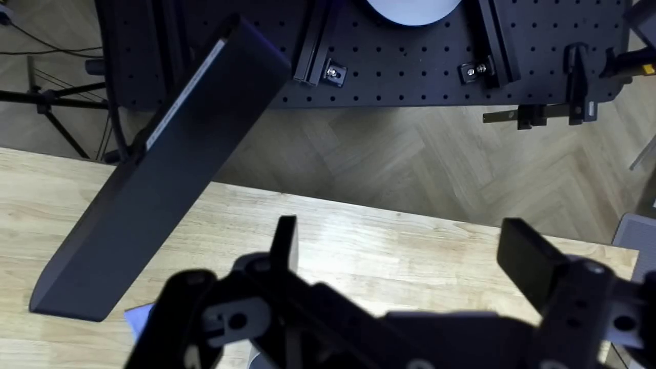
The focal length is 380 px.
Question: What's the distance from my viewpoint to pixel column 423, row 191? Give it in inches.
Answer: Estimated at 58.2 in.

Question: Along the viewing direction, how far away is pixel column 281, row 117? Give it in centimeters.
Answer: Approximately 137.5 cm.

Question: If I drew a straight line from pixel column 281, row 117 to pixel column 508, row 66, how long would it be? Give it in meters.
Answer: roughly 0.878 m

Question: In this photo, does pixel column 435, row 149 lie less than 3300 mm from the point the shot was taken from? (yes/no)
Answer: Yes.

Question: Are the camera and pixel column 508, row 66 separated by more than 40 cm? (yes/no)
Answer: Yes.

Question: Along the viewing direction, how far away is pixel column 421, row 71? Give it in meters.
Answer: 0.668 m, roughly.

